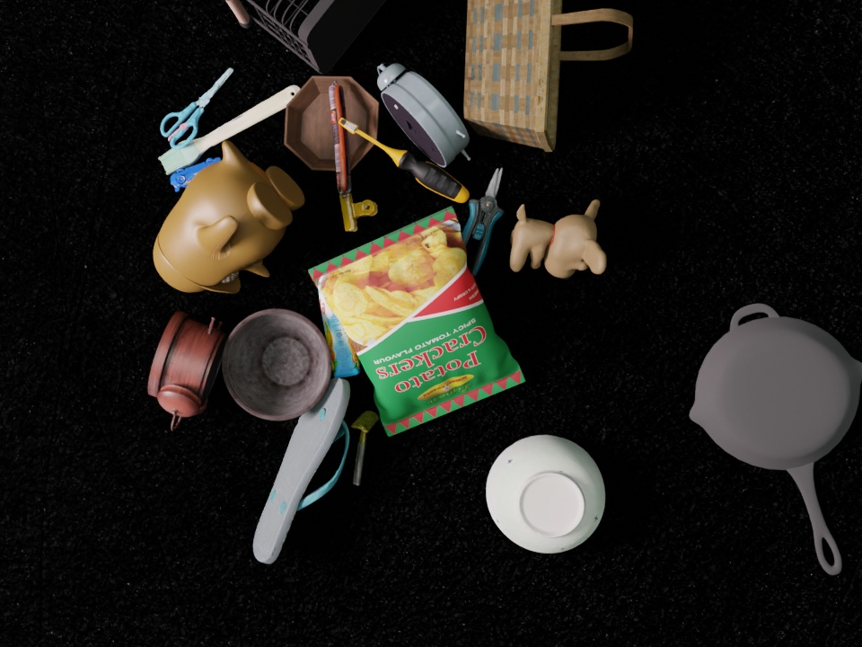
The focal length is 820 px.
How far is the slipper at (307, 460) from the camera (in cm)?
109.8
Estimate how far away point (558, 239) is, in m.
0.984
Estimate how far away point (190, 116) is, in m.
1.122
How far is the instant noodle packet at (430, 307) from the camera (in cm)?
105.5
